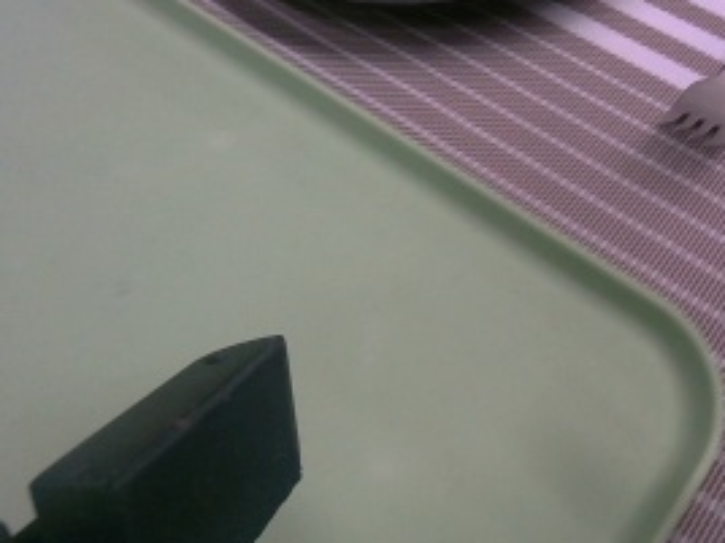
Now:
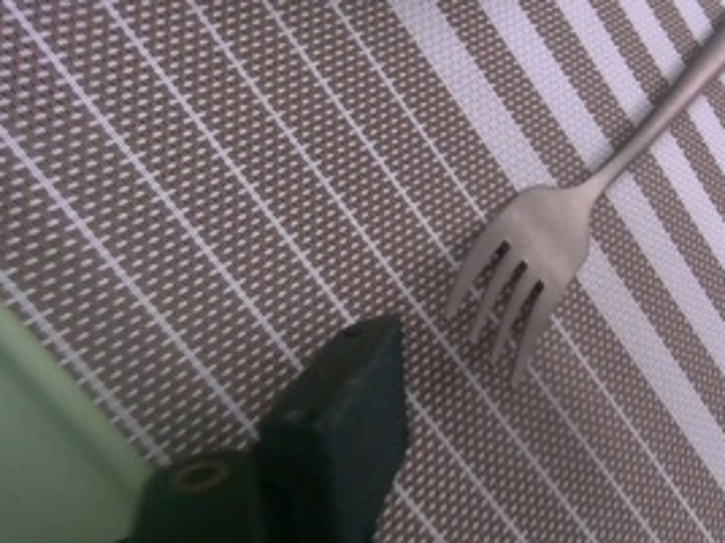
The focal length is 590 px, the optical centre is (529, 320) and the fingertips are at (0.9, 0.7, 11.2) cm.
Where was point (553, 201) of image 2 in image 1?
[708, 86]
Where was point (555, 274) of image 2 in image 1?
out of view
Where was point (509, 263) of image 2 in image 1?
[691, 120]
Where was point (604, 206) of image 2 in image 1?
out of view
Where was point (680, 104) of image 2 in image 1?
out of view
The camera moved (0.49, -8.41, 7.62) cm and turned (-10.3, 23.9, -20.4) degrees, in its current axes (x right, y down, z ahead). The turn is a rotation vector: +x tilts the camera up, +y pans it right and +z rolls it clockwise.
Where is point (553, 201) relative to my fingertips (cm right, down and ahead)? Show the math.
Match in image 1: (708, 86)
Lens distortion: small
Without the rotation = (708, 86) rotated by (10.3, -23.9, 20.4) degrees = (555, 12)
Parallax in y = 12 - 201 = -189 px
Pixels from centre = 12 - 320 = -308 px
Depth = (focal length * move down - pixels from centre * move ahead) / parallax = (590 * (-8.41) - (-308) * 7.62) / (-189) = (-4961.9 - (-2346.96)) / (-189) = -2614.94 / (-189) = 13.8 cm
Right of the camera = (x - centre x) * depth / focal length = (553 - 529) * 13.8 / 590 = 0.6 cm
Down from the camera = (y - centre y) * depth / focal length = (201 - 320) * 13.8 / 590 = -2.8 cm
Offset = (right, down, depth) - fingertips = (0.6, -2.8, 13.8) - (0.9, 0.7, 11.2) = (-0.3, -3.5, 2.6) cm
Between the fingers? no
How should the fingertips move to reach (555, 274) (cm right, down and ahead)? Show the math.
Match in image 1: out of view, so can't triangulate
Depth ~ 13.4 cm
Right of the camera = (x - centre x) * depth / focal length = (555 - 529) * 13.4 / 590 = 0.6 cm
Down from the camera = (y - centre y) * depth / focal length = (274 - 320) * 13.4 / 590 = -1.0 cm
Offset = (right, down, depth) - fingertips = (0.6, -1.0, 13.4) - (0.9, 0.7, 11.2) = (-0.3, -1.7, 2.2) cm
Between the fingers? no
